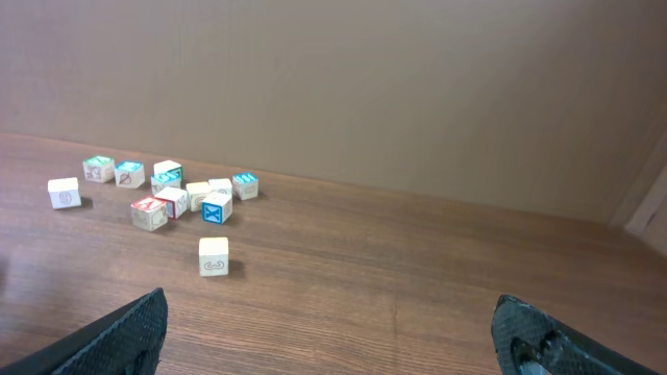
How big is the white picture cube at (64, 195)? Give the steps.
Actual span ≈ 3.9 cm
Edges: (62, 179), (66, 208)
Apparent span = √((66 - 62)² + (208 - 179)²) = 29 px
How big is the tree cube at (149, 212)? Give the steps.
Actual span ≈ 4.3 cm
Edges: (149, 197), (149, 230)
Apparent span = 230 - 197 = 33 px
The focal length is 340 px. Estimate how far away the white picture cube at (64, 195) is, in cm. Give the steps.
Distance = focal length × actual span / apparent span = 340 × 3.9 / 29 = 45.7 cm
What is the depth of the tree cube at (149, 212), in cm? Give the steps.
Distance = focal length × actual span / apparent span = 340 × 4.3 / 33 = 44.3 cm
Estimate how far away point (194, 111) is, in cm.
60.7
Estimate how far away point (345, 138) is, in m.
0.609
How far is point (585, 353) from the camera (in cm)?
6.3
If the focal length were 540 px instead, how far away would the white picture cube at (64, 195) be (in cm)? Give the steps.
Distance = focal length × actual span / apparent span = 540 × 3.9 / 29 = 72.6 cm
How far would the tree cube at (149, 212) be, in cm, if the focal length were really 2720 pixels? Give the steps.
Distance = focal length × actual span / apparent span = 2720 × 4.3 / 33 = 354.4 cm
